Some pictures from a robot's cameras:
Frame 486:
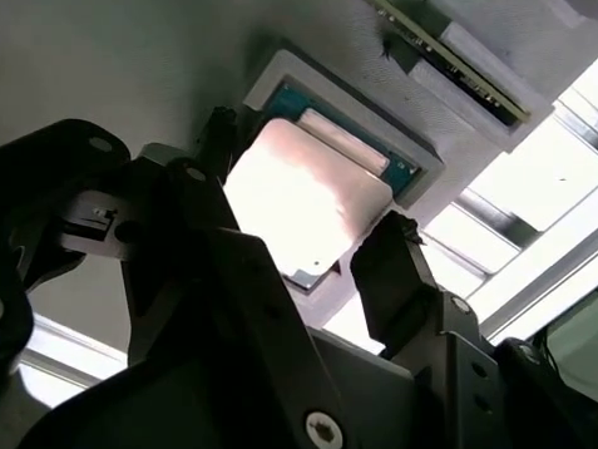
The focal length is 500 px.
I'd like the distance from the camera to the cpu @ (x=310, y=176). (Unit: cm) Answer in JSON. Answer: {"answer_cm": 13.9}
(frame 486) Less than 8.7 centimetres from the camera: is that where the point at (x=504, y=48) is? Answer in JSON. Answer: {"answer": false}
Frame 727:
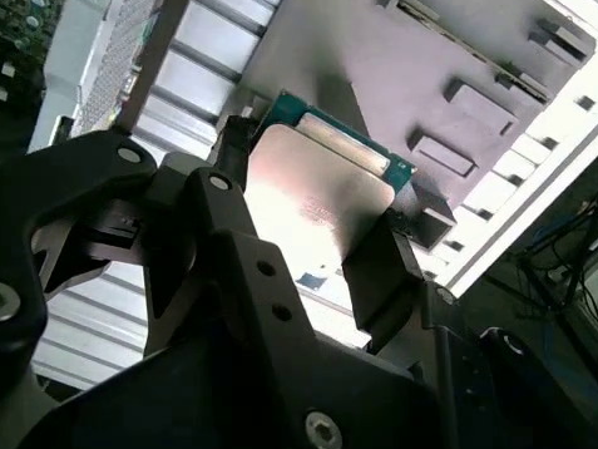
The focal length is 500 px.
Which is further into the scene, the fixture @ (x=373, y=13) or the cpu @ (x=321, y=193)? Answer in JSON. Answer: {"answer": "fixture"}
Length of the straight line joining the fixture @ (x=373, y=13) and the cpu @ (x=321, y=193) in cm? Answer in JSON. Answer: {"answer_cm": 26.1}
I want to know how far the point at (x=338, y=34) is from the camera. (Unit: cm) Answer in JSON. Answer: {"answer_cm": 36.6}
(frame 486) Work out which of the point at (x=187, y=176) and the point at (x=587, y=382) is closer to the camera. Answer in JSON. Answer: {"answer": "point at (x=187, y=176)"}
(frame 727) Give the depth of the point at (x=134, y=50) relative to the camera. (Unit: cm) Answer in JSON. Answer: {"answer_cm": 31.2}
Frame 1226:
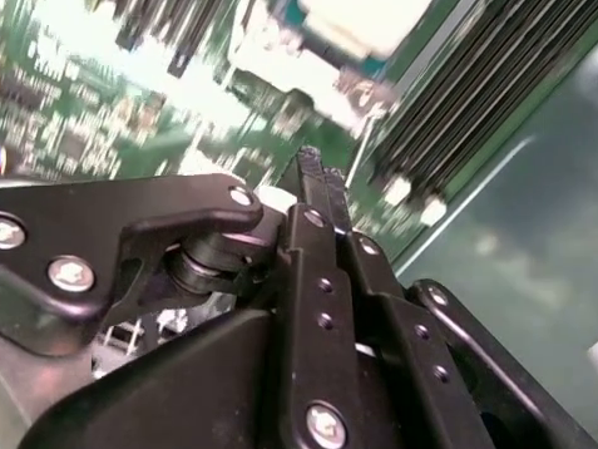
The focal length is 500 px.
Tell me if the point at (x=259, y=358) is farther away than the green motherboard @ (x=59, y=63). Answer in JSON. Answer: {"answer": false}
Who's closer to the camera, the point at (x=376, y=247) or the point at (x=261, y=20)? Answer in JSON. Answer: {"answer": "point at (x=376, y=247)"}
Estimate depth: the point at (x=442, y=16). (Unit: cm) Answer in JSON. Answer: {"answer_cm": 19.3}
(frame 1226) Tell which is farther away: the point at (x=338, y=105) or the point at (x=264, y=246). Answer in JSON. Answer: {"answer": "point at (x=338, y=105)"}
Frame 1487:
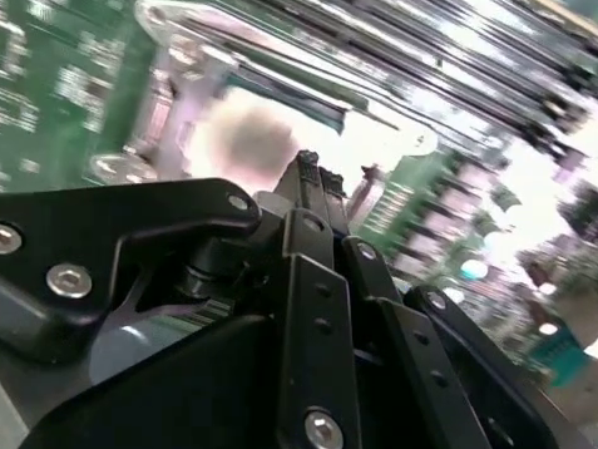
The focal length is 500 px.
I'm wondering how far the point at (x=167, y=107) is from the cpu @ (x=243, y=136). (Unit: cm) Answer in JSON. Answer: {"answer_cm": 2.6}
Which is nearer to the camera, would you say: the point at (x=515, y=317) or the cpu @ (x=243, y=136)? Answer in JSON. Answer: {"answer": "cpu @ (x=243, y=136)"}
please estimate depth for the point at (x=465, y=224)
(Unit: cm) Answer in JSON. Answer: {"answer_cm": 19.0}
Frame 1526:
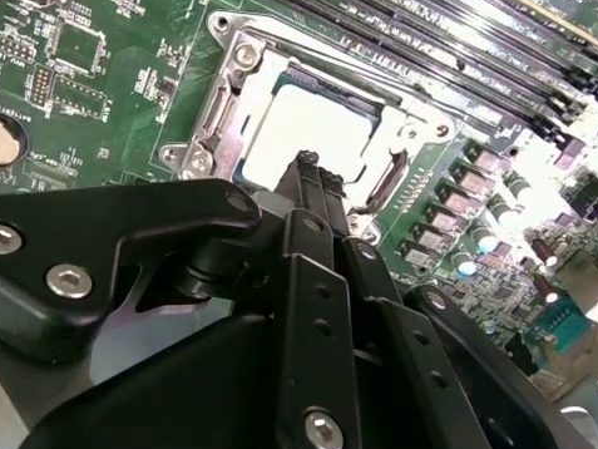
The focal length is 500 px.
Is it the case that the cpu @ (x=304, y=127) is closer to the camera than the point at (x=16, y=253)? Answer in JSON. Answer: {"answer": false}
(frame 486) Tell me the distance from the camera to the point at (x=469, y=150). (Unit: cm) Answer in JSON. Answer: {"answer_cm": 15.4}
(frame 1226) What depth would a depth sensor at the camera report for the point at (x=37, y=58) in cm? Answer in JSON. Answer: {"answer_cm": 19.3}
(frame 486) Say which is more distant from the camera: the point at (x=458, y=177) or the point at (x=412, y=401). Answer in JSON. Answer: {"answer": "point at (x=458, y=177)"}
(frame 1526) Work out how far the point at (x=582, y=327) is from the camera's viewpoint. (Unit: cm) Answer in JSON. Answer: {"answer_cm": 24.2}
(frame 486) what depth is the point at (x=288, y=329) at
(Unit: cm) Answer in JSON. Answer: {"answer_cm": 7.8}
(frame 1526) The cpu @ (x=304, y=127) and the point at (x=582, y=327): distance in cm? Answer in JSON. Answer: {"answer_cm": 16.7}
